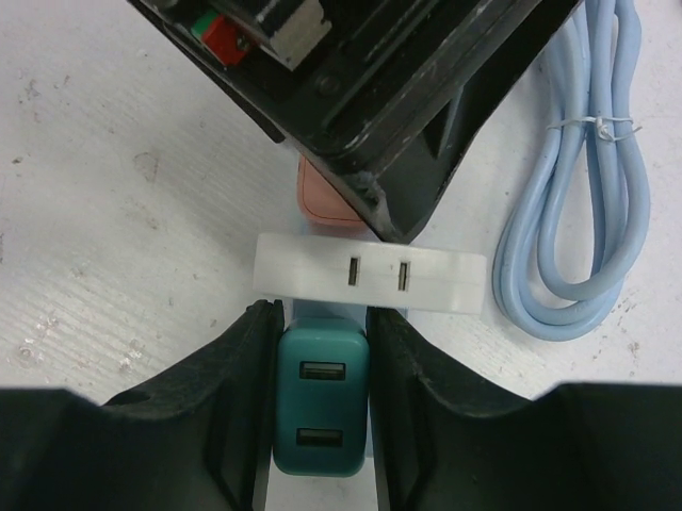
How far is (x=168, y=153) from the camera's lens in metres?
0.191

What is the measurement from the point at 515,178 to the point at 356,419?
150 mm

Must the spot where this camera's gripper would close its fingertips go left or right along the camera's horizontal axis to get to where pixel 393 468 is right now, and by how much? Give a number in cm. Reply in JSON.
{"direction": "right", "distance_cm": 1.7}

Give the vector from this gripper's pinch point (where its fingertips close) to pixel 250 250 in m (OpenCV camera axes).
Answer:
(-0.032, -0.020, 0.046)

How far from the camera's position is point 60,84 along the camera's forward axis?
0.602 ft

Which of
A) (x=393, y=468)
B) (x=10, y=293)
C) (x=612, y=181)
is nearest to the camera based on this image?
(x=393, y=468)

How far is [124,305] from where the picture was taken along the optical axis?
0.184m

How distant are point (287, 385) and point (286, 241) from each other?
40mm

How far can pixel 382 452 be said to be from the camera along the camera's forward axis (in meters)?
0.118

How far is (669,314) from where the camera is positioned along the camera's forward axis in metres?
0.238

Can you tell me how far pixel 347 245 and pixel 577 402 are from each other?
81mm

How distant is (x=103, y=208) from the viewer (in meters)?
0.184

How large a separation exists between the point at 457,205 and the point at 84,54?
0.173 meters

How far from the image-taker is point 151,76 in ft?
0.628

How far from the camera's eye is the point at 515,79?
10.6cm

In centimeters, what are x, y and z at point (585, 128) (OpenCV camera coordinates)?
(11.3, -5.9, 21.4)

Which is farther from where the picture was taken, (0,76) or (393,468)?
(0,76)

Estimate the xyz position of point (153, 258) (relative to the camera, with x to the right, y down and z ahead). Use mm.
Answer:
(-76, 1, 187)

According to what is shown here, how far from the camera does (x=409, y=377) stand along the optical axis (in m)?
0.087

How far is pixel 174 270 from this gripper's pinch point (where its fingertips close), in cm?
7.5

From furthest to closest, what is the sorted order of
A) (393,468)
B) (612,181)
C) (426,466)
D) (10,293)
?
(612,181) > (10,293) > (393,468) > (426,466)

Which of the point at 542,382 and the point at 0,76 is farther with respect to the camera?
the point at 542,382

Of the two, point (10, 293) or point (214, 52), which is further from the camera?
point (10, 293)

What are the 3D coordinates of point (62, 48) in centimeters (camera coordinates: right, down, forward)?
(-11.4, -8.5, 18.5)

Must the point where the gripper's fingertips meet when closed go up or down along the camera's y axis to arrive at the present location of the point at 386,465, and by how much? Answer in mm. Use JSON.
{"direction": "down", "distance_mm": 33}

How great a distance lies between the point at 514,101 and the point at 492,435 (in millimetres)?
215

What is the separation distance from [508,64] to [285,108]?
0.061 metres
